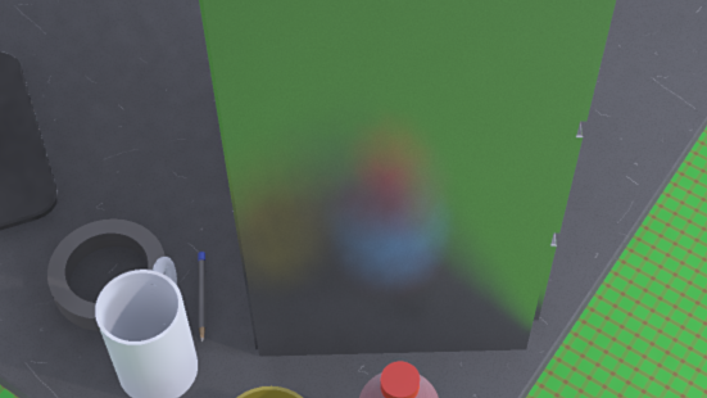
How far is point (395, 141) from me, looking through this camera?
(A) 484 millimeters
(B) 155 millimeters
(C) 856 millimeters
(D) 273 millimeters
-> (C) 856 millimeters
How far off is the pencil located at (202, 294) from whoever took this picture?
(A) 1153 millimeters
(B) 611 millimeters
-> (A) 1153 millimeters
is the mug located at (145, 317) further away than 830 millimeters from cam
(A) No
(B) Yes
-> (B) Yes
Tell me whether point (203, 46) is closer to the camera than point (118, 376).
(A) No
(B) Yes
-> (A) No
Check whether point (689, 167) lies at a greater depth than point (10, 213).
(A) Yes
(B) No
-> (A) Yes
